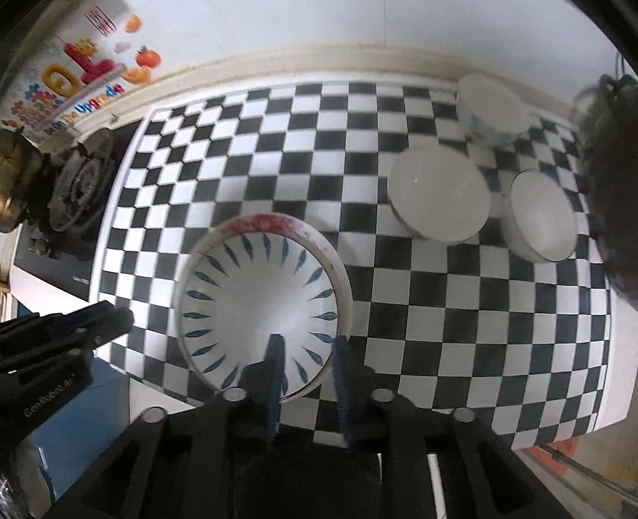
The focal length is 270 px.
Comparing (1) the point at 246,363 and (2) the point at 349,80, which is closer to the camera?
(1) the point at 246,363

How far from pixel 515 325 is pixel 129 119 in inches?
32.85

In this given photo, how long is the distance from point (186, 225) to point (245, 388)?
0.338 metres

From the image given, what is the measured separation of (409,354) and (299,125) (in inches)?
13.54

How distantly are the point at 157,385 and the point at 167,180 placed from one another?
32.7 centimetres

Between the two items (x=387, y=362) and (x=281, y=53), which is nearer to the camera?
(x=387, y=362)

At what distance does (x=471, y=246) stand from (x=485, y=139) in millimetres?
152

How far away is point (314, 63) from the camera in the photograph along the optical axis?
38.4 cm

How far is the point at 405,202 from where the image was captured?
257mm

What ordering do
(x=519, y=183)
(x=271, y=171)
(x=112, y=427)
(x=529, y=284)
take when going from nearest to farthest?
(x=519, y=183)
(x=529, y=284)
(x=271, y=171)
(x=112, y=427)

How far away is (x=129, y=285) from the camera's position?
0.354 metres

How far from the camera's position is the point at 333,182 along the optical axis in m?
0.337

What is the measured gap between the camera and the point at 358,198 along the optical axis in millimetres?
327

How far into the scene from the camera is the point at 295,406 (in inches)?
10.98

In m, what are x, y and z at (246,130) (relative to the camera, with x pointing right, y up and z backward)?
(-0.112, 0.206, -0.382)

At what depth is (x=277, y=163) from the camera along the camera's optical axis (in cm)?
35.7

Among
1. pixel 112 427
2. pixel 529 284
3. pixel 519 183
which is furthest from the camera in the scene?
pixel 112 427

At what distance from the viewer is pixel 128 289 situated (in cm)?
35.2

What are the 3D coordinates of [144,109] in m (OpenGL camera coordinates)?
(-0.400, 0.360, -0.461)

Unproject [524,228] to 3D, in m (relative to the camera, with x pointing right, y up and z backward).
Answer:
(0.221, 0.036, -0.227)

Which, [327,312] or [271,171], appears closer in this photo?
[327,312]

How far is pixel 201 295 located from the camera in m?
0.294

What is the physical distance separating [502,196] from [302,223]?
273 mm
